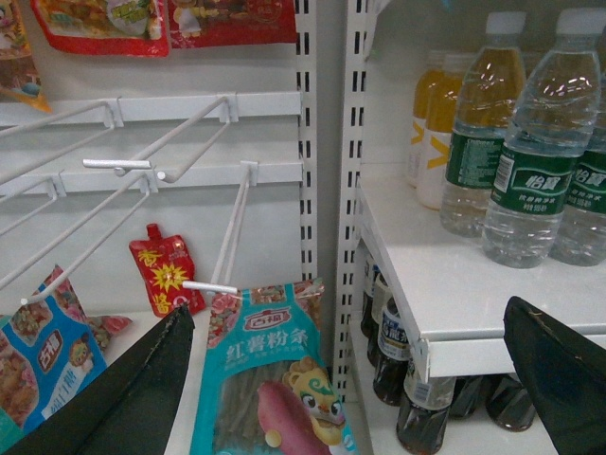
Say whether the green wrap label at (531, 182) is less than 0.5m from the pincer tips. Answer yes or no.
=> yes
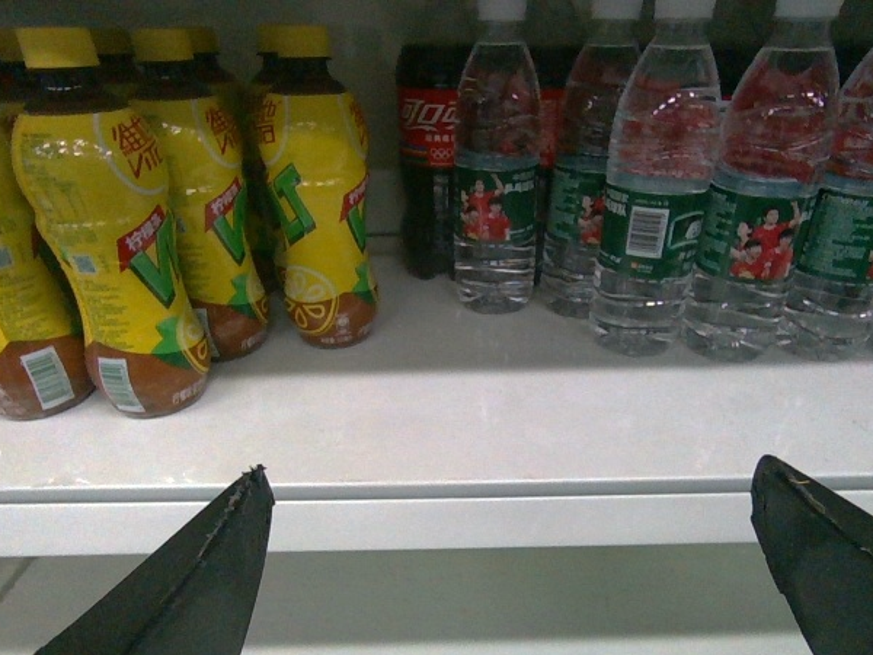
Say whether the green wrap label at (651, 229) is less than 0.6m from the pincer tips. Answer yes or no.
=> yes
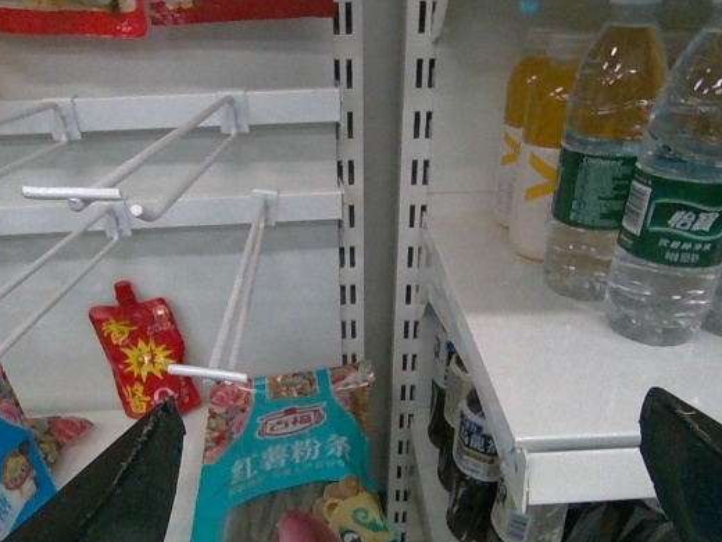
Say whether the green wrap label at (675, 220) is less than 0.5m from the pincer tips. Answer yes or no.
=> yes
